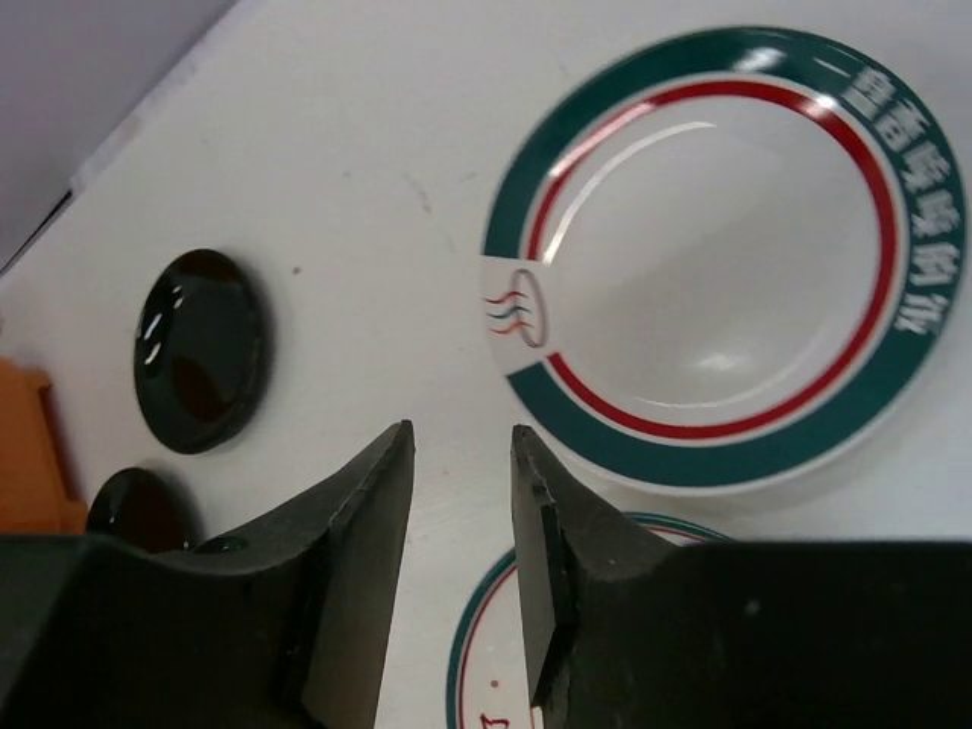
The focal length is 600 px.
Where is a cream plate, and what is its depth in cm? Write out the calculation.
Position in the image: (723, 249)
Opposite edges: (564, 444), (881, 66)
Span in the image = √((881 - 564)² + (444 - 66)²) = 493 px
Real span ≈ 19.4 cm
Distance = focal length × real span / span in the image = 600 × 19.4 / 493 = 23.6 cm
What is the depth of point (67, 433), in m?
0.553
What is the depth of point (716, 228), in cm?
26.3
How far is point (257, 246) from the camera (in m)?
0.429
